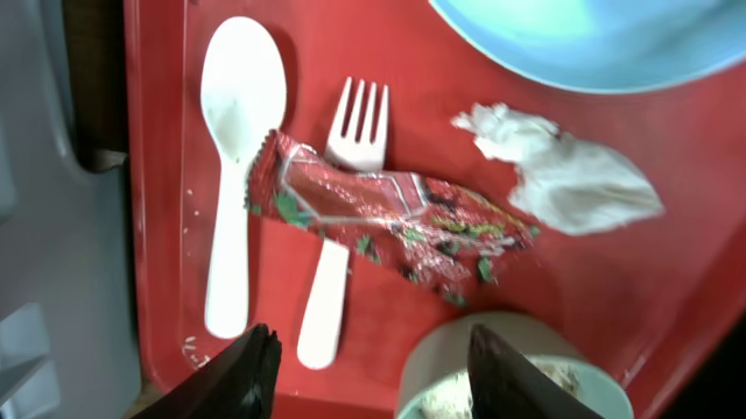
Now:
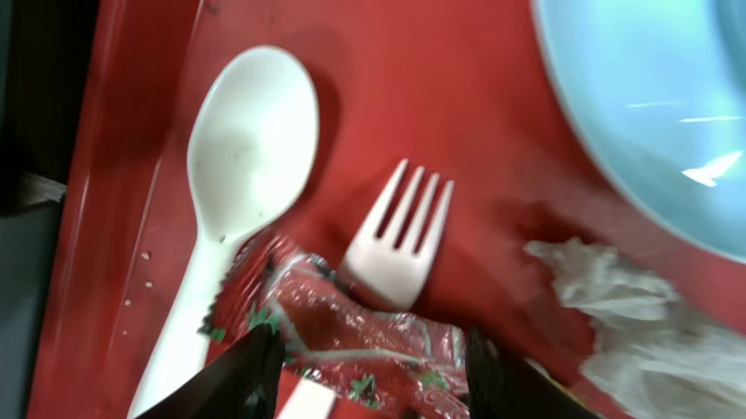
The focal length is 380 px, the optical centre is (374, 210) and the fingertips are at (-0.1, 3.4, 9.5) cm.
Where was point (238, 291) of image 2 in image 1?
[262, 180]
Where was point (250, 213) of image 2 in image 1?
[252, 137]
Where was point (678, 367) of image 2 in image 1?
[566, 180]
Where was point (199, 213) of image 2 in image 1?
[218, 144]
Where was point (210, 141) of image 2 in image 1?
[214, 93]
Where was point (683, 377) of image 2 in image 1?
[571, 186]
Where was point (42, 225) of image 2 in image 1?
[117, 180]
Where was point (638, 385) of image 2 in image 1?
[546, 200]
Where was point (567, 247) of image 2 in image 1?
[473, 111]
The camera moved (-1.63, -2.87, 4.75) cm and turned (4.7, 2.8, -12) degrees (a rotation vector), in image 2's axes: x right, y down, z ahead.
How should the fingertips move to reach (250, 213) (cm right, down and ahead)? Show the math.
In image 1: (252, 137)
Lens distortion: small
Corrected for the turn = (252, 137) rotated by (-4.7, -2.8, 12) degrees = (248, 142)
Parallax in y = 142 − 213 = -71 px
Pixels from centre = 142 − 210 = -68 px
Depth = (focal length × move down − pixels from centre × move ahead) / parallax = (380 × (-2.87) − (-68) × 4.75) / (-71) = (-1090.6 − (-323)) / (-71) = -767.6 / (-71) = 10.8 cm
Right of the camera = (x − centre x) × depth / focal length = (250 − 374) × 10.8 / 380 = -3.5 cm
Down from the camera = (y − centre y) × depth / focal length = (213 − 210) × 10.8 / 380 = 0.1 cm
Offset = (right, down, depth) − fingertips = (-3.5, 0.1, 10.8) − (-0.1, 3.4, 9.5) = (-3.4, -3.3, 1.3) cm
Between the fingers? no
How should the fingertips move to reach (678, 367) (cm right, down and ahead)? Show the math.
In image 1: (566, 180)
Lens distortion: small
Corrected for the turn = (566, 180) rotated by (-4.7, -2.8, 12) degrees = (542, 249)
Parallax in x = 542 − 678 = -136 px
Pixels from centre = 542 − 374 = 168 px
Depth = (focal length × move right − pixels from centre × move ahead) / parallax = (380 × (-1.63) − 168 × 4.75) / (-136) = (-619.4 − 798) / (-136) = -1417.4 / (-136) = 10.4 cm
Right of the camera ≈ 8.5 cm
Down from the camera ≈ 4.4 cm
Offset = (right, down, depth) − fingertips = (8.5, 4.4, 10.4) − (-0.1, 3.4, 9.5) = (8.6, 1.0, 0.9) cm
Between the fingers? no
